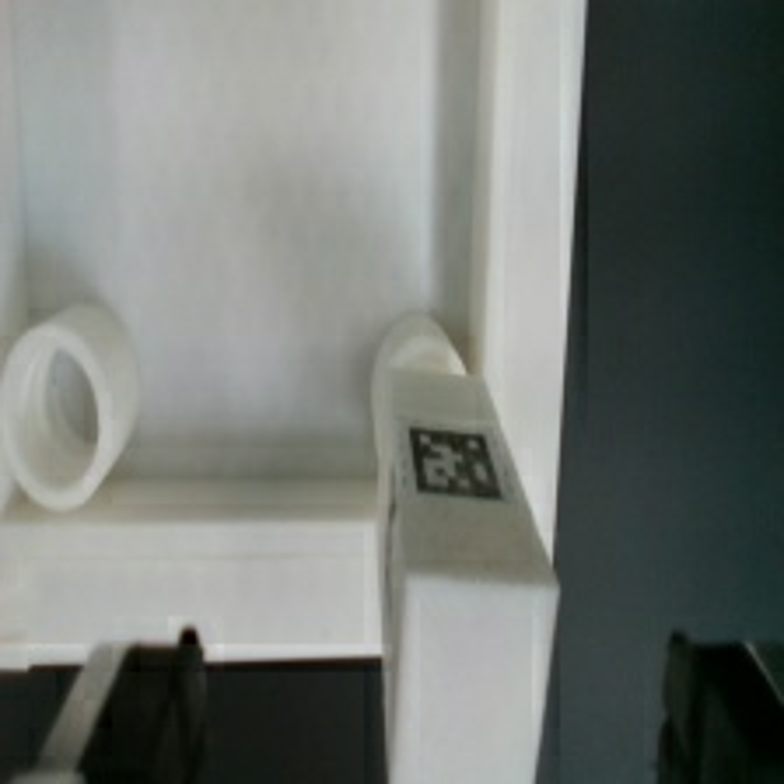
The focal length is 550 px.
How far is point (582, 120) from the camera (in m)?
0.20
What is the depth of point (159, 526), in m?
0.17
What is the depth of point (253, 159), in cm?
18.7
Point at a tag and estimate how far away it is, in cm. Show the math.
Location: (449, 463)
Opposite edges: (414, 463), (491, 463)
Apparent span = 491 - 414 = 77 px
Real span ≈ 1.9 cm
Distance = focal length · real span / apparent span = 550 · 1.9 / 77 = 13.6 cm
